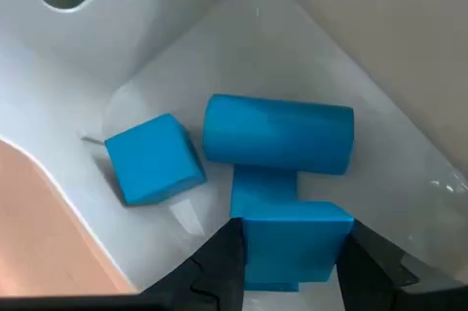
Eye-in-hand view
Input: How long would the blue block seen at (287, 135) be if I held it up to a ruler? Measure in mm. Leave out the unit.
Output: 62
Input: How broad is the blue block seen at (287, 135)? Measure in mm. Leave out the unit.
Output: 28
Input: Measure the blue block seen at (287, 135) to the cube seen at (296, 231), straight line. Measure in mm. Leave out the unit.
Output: 49
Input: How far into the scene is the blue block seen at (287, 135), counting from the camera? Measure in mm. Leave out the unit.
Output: 129
